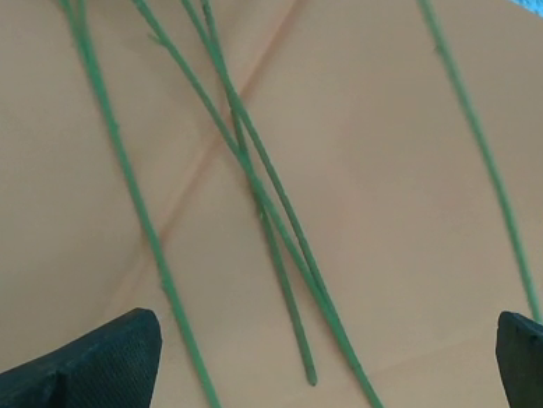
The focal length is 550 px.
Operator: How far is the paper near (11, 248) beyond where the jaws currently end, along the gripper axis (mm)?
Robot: About 121 millimetres along the axis.
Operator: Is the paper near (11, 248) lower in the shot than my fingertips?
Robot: No.
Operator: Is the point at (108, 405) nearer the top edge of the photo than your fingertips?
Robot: No.
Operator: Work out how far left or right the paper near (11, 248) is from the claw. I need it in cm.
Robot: About 18.2 centimetres to the left, I think.
